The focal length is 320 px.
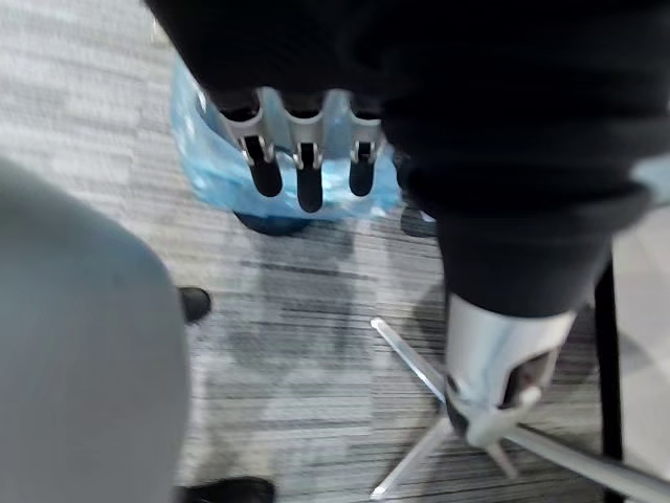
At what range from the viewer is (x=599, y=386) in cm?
76.4

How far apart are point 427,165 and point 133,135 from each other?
623 millimetres

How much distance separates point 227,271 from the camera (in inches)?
21.33

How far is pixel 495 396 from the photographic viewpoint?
2.85 inches

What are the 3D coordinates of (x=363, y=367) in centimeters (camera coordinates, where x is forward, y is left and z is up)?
(60.2, -3.7, -20.1)

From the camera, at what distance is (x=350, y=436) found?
0.573 metres

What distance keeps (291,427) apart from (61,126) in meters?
0.609

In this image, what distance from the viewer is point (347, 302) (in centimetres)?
61.1

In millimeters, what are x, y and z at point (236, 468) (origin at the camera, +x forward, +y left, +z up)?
(503, 171, -328)

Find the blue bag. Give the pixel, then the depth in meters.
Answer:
[215,173], 0.245 meters

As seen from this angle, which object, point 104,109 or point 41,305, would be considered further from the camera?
point 104,109

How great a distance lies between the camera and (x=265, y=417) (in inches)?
20.83

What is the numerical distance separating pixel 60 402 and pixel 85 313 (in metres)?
0.037

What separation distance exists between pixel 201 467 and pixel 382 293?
0.418 meters

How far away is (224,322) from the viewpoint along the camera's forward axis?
52.9 centimetres

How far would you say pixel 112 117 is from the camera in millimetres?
518

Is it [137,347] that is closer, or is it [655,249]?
[137,347]
